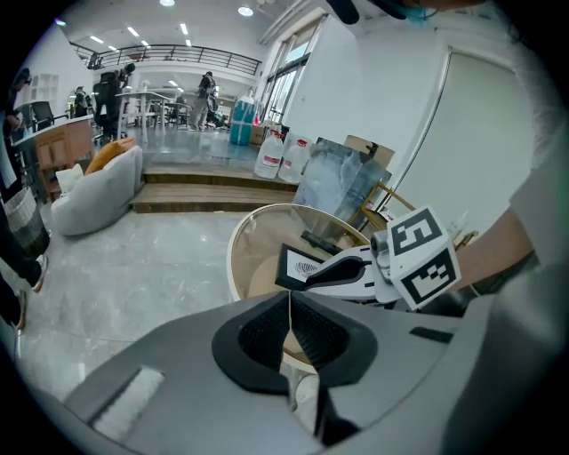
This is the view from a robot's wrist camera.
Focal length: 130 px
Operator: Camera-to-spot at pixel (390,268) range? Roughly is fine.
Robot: About 108 millimetres
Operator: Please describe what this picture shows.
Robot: A fisheye view from a gripper shows its dark jaws in front of a round table, with a second device bearing black-and-white square markers beside it, in a bright indoor space with a grey armchair, wooden steps and people in the background.
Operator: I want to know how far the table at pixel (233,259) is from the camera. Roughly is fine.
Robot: About 287 millimetres
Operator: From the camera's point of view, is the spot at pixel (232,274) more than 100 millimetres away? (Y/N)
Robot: Y
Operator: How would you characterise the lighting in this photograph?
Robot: Bright indoor lighting.
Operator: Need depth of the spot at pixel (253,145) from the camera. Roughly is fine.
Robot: About 2725 millimetres
